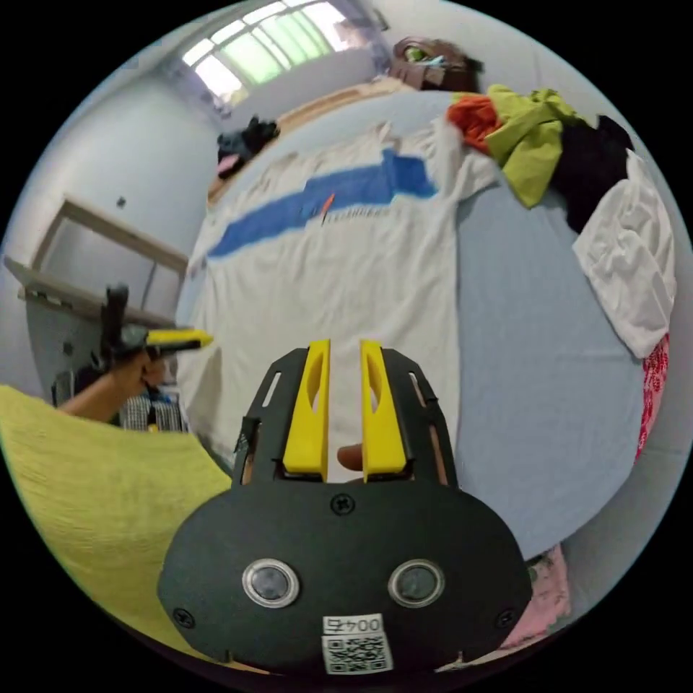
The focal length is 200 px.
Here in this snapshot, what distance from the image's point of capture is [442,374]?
0.219 metres

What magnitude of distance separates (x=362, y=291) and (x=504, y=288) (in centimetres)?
19.7

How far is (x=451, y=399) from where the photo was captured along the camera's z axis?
21.0 cm

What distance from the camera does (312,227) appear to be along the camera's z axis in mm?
345

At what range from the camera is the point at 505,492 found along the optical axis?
0.164m

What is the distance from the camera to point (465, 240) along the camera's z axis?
0.772ft

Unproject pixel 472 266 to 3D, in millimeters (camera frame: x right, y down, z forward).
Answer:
(168, -116, 227)

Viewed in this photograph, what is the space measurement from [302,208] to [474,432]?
0.510m

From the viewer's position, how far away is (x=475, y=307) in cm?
22.0

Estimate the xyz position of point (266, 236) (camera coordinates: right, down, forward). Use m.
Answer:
(-0.190, -0.266, 0.397)

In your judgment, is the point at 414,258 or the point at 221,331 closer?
the point at 414,258

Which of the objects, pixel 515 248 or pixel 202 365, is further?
pixel 202 365

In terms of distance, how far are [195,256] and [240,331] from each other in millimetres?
464

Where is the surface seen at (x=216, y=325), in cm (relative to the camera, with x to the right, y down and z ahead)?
(-30.4, -6.1, 40.5)

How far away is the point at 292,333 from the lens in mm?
313

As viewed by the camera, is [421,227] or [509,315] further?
[421,227]

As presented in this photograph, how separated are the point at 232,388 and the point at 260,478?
0.355m

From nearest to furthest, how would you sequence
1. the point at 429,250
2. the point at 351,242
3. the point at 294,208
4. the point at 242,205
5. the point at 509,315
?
the point at 509,315 → the point at 429,250 → the point at 351,242 → the point at 294,208 → the point at 242,205

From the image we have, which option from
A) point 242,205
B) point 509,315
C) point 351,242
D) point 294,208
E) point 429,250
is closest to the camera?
point 509,315

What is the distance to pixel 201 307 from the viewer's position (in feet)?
1.486

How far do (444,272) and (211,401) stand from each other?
0.493 meters

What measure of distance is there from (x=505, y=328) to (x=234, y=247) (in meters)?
0.600

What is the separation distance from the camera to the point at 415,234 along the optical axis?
26.0 centimetres
